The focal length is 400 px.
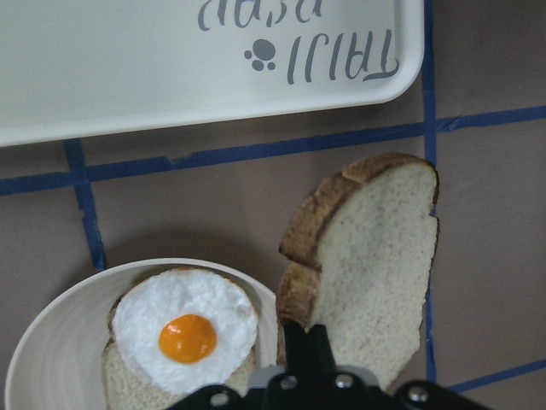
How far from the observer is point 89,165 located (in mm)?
248

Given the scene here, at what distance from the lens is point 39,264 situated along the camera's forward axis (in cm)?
25.6

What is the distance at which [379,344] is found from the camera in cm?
18.6

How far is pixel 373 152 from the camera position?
0.941 ft

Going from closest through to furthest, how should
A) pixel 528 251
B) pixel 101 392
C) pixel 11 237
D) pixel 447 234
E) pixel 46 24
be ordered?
pixel 46 24 < pixel 11 237 < pixel 101 392 < pixel 447 234 < pixel 528 251

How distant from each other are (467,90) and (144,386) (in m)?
0.313

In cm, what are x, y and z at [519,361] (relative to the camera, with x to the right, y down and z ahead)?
(22.8, 14.6, 36.7)

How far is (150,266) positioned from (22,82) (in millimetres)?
131

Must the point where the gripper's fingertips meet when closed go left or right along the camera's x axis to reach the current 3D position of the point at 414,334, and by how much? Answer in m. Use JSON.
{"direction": "right", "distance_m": 0.059}

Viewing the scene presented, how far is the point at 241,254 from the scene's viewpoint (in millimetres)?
284

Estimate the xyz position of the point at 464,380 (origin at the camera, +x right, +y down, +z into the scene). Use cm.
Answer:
(17.2, 15.9, 35.7)

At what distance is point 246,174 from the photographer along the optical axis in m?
0.271

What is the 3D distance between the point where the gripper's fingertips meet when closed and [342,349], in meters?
0.021

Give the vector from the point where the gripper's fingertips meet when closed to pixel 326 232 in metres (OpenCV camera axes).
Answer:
(0.008, -0.047, -0.011)

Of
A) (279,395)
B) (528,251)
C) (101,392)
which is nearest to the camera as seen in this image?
(279,395)

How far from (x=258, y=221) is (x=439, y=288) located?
16.5cm

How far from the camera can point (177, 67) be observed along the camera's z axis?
243 mm

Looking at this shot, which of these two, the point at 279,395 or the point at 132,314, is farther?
the point at 132,314

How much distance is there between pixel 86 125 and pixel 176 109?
0.175 feet

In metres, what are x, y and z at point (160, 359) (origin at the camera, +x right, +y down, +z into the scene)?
(-0.074, 0.101, 0.259)

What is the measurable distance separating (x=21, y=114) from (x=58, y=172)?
3.8 cm

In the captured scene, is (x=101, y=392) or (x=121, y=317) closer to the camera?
(x=121, y=317)

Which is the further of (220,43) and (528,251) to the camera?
(528,251)

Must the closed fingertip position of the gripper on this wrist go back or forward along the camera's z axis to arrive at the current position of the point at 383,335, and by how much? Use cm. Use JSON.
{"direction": "forward", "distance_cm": 2.6}

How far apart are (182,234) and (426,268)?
6.22 inches

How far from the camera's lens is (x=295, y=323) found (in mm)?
156

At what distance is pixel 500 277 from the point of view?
339 millimetres
